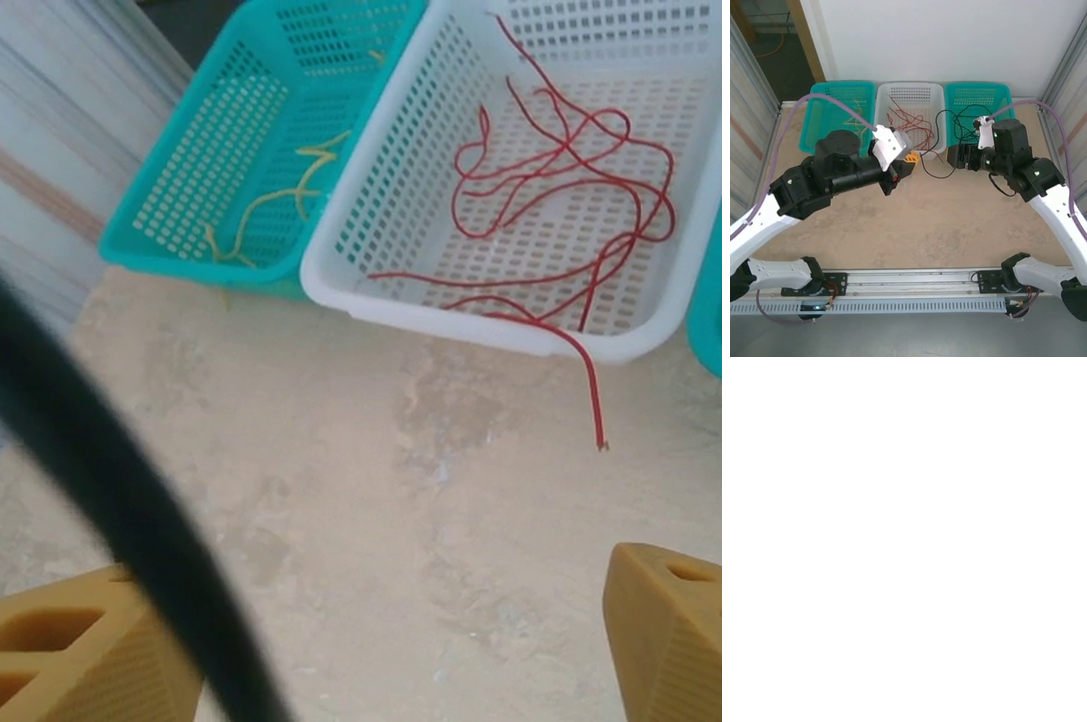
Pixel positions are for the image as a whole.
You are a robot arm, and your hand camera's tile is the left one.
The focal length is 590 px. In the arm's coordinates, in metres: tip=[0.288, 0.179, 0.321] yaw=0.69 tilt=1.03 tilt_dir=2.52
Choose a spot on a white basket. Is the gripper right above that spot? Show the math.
White basket: at (529, 336)
Going straight down, the gripper lands at: (623, 654)
Offset right in the image ≈ -0.012 m
Offset up in the image ≈ 0.157 m
Image right, in the arm's axes = (cos(yaw), sin(yaw)) = (cos(0.69), sin(0.69)) = (0.771, 0.637)
Image up, in the arm's axes = (-sin(yaw), cos(yaw)) = (-0.637, 0.771)
Move = offset right * image right + offset up * image up = -0.012 * (0.771, 0.637) + 0.157 * (-0.637, 0.771) = (-0.109, 0.113) m
Target = tip + move = (0.288, 0.179) + (-0.109, 0.113) = (0.179, 0.292) m
Distance to move = sqrt((-0.109)^2 + 0.113^2) = 0.157 m
Lined up (within 0.02 m)? 0.157 >= 0.02, so no
